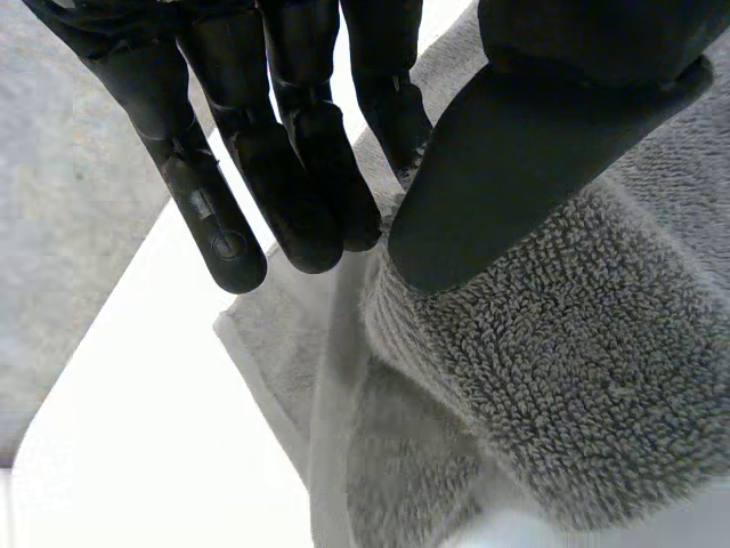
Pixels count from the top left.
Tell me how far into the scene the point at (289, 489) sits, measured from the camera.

24.8 centimetres

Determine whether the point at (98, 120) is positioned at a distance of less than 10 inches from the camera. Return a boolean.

false

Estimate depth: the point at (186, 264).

46.0 centimetres

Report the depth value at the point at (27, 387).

55.1 centimetres

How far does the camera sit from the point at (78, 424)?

46.7 centimetres

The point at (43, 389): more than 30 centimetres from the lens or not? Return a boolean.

true

